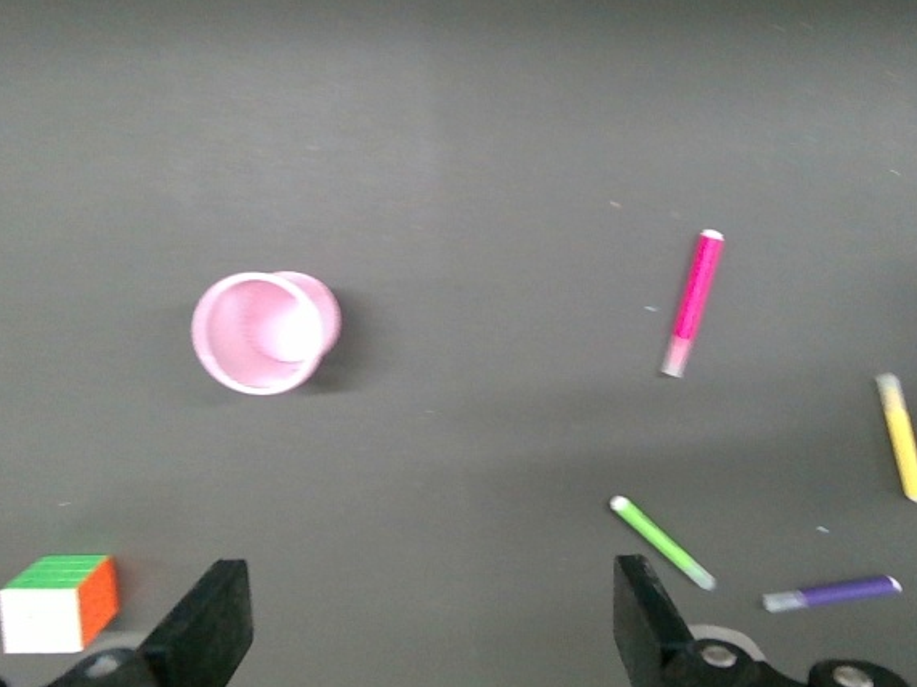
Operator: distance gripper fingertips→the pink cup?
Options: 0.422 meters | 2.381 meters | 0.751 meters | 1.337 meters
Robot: 0.422 meters
